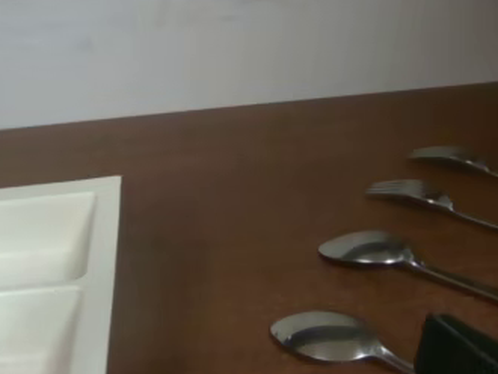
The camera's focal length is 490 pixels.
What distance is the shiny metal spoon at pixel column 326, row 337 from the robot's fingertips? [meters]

About 0.243 metres straight-line.

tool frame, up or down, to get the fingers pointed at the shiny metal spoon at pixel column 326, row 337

Go down.

